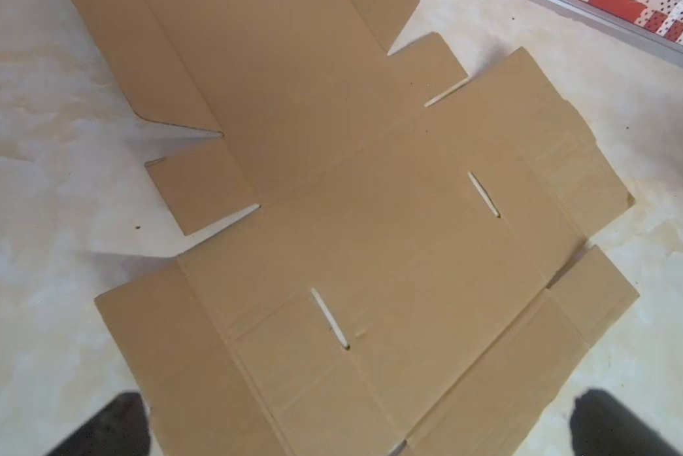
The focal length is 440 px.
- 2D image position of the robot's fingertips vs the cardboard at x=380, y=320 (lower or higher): lower
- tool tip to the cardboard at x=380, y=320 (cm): 18.6
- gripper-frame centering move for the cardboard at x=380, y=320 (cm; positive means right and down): [1.5, 11.6]
